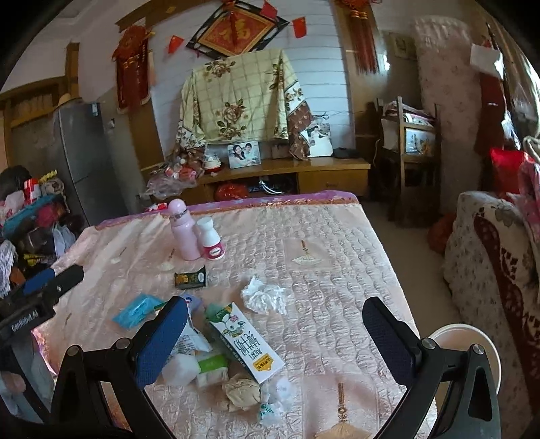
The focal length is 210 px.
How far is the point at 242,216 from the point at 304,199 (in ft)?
0.83

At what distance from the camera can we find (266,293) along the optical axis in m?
0.37

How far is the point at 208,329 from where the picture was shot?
0.30 meters

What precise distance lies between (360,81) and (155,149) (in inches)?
76.55

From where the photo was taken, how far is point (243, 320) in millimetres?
280

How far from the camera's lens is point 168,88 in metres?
1.33

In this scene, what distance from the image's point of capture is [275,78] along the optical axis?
120.5 cm

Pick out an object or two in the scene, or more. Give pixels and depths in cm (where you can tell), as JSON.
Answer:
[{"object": "crumpled white tissue", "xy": [263, 293], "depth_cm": 37.1}, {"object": "round white bin", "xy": [473, 341]}, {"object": "brown paper ball", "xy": [243, 391], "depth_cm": 20.9}, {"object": "milk carton", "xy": [243, 341], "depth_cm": 26.1}]

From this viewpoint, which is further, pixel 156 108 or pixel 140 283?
pixel 156 108

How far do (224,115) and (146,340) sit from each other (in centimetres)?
171.1

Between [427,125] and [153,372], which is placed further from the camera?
[427,125]

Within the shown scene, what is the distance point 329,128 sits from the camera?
1500mm

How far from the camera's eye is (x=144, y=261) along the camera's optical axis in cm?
56.3

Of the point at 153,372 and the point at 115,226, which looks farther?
the point at 115,226

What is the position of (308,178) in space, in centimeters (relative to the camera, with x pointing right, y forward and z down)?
(26.9, 143.9, -43.7)

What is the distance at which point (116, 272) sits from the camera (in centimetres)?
53.1

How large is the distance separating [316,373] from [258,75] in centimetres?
171.4

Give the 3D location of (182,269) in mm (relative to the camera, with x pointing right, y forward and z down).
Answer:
(-234, 509, 80)
